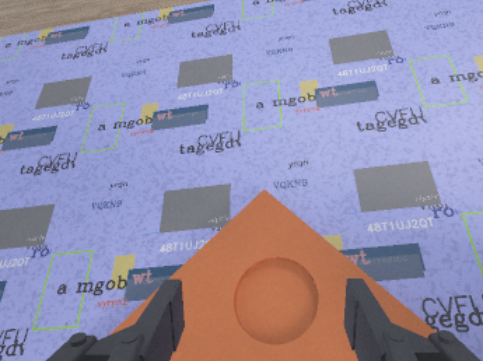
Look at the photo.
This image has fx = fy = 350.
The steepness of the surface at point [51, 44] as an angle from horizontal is 0 deg.
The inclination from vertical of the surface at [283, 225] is 90 deg.
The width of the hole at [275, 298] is 5 centimeters.
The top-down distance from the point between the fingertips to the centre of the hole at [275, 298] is 2 centimeters.
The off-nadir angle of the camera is 33 deg.
